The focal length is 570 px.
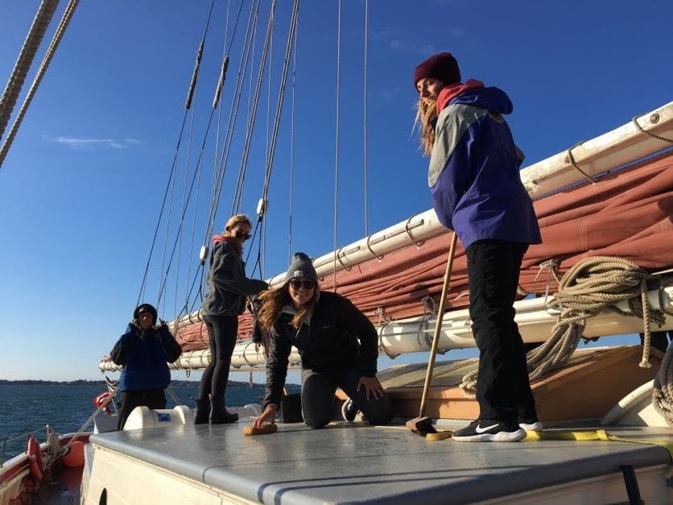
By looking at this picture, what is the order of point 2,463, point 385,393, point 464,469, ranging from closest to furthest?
point 464,469, point 385,393, point 2,463

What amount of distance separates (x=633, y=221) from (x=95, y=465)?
3.02m

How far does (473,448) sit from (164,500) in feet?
3.42

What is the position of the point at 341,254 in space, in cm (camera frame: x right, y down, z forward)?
(4, 1, 480)

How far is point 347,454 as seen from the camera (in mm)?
1914

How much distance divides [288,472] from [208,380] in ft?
8.38

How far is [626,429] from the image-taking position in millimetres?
2209

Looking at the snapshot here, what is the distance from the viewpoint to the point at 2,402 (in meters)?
65.4

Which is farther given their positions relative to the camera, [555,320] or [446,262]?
[446,262]

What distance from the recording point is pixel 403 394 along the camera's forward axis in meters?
3.22

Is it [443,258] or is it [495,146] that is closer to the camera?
[495,146]

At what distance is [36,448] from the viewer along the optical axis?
696cm

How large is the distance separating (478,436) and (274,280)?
14.7 feet

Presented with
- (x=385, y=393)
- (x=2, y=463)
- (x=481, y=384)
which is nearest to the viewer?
(x=481, y=384)

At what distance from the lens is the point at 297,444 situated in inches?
91.7

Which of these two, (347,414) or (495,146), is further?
(347,414)

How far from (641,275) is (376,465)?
1524 millimetres

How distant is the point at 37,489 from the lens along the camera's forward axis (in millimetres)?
6668

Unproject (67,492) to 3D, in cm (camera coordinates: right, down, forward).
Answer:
(-305, 271, 650)

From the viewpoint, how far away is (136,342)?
5.15m

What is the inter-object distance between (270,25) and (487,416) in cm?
855

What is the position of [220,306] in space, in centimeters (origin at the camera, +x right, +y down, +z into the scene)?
(-79, 37, 396)

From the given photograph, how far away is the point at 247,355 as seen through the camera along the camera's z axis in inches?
260
